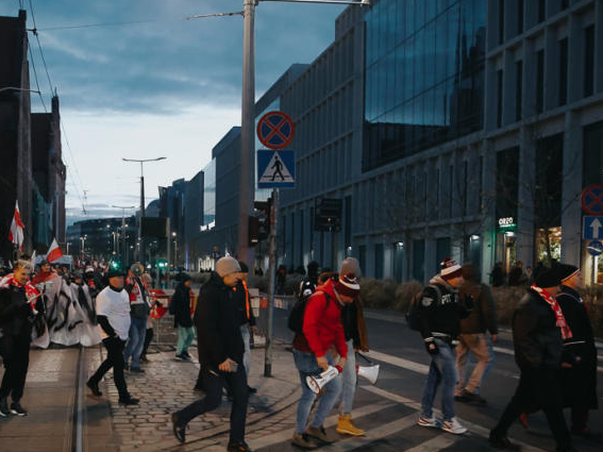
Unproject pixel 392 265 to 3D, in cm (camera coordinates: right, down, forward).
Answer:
(552, 238, 4618)

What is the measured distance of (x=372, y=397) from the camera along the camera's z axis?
32.3 ft

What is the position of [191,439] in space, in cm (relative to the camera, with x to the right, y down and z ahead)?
(-106, 207, 731)

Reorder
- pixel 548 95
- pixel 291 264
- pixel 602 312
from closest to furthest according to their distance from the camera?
pixel 602 312 < pixel 548 95 < pixel 291 264

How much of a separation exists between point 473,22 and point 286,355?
26.7 meters

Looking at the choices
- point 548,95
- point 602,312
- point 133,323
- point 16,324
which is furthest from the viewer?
point 548,95

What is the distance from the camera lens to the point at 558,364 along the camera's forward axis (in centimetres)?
652

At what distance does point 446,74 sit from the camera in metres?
39.8

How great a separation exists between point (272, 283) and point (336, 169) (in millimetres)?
47178

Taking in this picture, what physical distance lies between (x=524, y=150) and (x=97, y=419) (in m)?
25.2

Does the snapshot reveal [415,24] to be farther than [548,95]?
Yes

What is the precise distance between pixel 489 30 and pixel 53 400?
30.8 m

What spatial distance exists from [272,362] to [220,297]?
7302 mm

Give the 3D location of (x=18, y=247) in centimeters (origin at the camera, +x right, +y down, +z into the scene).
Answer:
(-918, 69, 2407)

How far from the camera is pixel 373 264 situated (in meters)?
49.4

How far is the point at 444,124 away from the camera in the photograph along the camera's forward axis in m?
40.0

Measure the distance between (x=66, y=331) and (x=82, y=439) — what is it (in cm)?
959

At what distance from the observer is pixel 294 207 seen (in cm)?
6924

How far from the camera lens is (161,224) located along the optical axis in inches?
1061

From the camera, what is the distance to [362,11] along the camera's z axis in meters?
52.3

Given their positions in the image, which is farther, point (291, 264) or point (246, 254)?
point (291, 264)

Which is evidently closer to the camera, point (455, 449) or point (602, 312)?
point (455, 449)

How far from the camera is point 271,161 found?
11.0 metres
